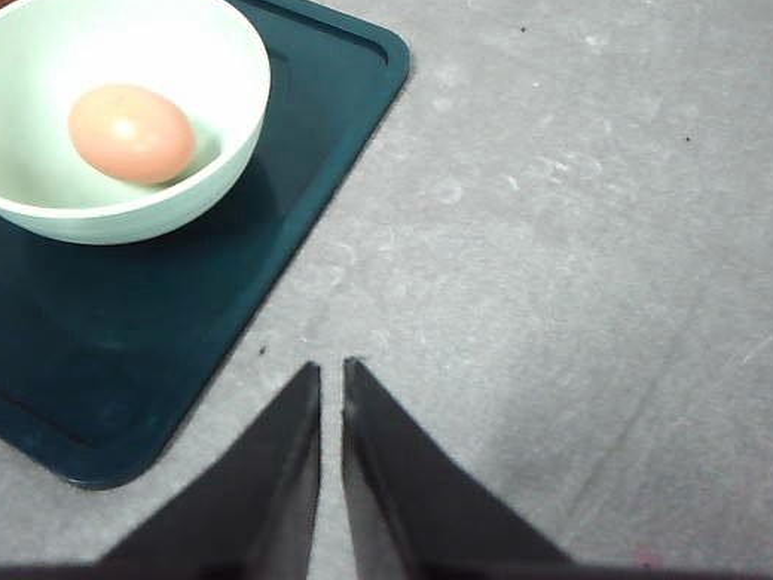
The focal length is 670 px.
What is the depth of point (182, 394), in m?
0.26
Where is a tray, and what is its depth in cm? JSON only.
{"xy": [216, 314], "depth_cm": 27.9}
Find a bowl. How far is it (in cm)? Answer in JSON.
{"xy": [23, 185], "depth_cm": 27.6}
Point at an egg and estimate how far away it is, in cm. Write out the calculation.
Position in the image: (133, 133)
Opposite edges: (72, 110), (192, 158)
Size in the image = √((192 − 72)² + (158 − 110)²) = 129 px
Physical size ≈ 5.2 cm
Distance = focal length × physical size / size in the image = 670 × 5.2 / 129 = 27.0 cm
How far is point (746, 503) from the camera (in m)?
0.25
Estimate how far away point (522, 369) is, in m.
0.27
